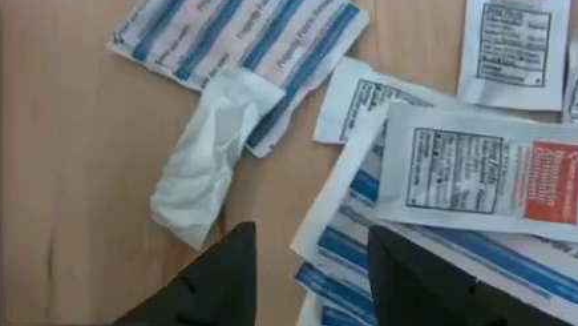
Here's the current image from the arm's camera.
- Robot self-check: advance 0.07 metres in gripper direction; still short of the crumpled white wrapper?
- no
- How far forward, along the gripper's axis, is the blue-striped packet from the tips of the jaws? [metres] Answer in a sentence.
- Only counting the approach direction, the blue-striped packet is forward of the fingertip plane by 0.015 metres.
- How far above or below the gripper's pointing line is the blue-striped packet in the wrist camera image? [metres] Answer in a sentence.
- In the tool frame, the up-or-down offset from the tool line to the blue-striped packet is 0.013 metres down.
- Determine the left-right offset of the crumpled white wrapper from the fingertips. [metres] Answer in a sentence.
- The lateral move that lines the hand up with the crumpled white wrapper is 0.032 metres left.
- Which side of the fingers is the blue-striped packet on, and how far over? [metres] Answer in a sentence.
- The off-center distance of the blue-striped packet from the gripper centerline is 0.009 metres right.
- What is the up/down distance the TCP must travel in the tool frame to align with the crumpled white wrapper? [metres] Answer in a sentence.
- To bring the jaws onto the crumpled white wrapper vertically in the wrist view, the gripper should travel 0.011 metres up.
